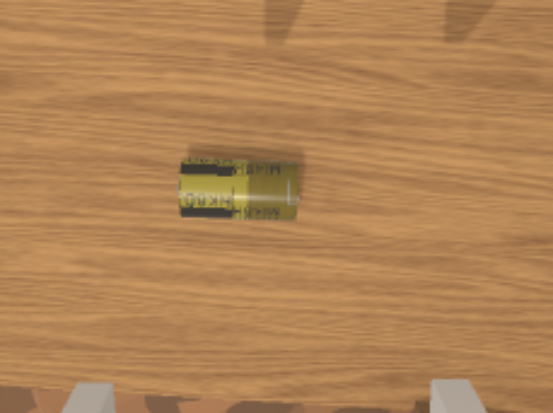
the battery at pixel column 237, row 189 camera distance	10.9 inches
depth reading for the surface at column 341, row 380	13.1 inches
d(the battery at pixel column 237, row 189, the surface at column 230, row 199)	0.2 inches
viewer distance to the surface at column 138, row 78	11.4 inches
